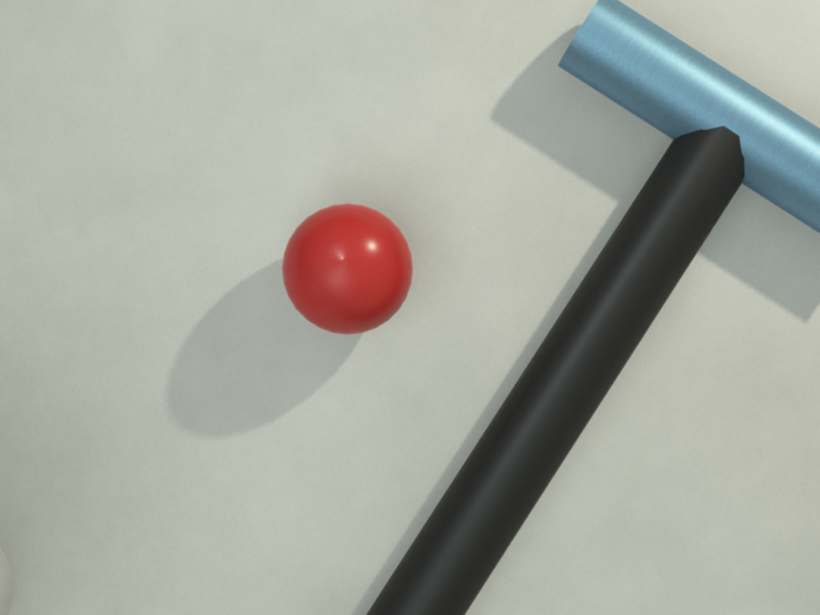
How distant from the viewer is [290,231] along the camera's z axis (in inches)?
17.57

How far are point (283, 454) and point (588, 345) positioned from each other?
10.2 centimetres

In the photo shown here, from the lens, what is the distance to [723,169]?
1.386 feet

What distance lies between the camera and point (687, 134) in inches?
16.84

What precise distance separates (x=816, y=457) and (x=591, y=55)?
14.4cm

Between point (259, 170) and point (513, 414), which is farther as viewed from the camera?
point (259, 170)

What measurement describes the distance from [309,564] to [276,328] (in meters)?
0.075

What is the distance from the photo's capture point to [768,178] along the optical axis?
42.5 centimetres

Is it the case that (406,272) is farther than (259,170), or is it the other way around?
(259,170)

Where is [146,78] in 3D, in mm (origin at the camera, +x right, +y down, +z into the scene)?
(-84, -73, 450)

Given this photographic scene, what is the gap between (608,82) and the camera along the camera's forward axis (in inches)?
16.90

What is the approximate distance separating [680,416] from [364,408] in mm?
99

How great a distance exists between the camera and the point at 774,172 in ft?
1.389

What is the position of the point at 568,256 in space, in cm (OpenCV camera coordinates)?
(5.0, -1.6, 44.5)

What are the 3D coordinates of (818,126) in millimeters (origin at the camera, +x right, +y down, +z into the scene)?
(130, -58, 448)

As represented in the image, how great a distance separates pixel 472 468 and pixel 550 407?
3.0 cm

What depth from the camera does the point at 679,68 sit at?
1.388 ft

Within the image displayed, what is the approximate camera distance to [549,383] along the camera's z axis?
418mm

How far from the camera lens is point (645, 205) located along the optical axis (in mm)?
425

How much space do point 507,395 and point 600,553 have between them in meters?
0.057
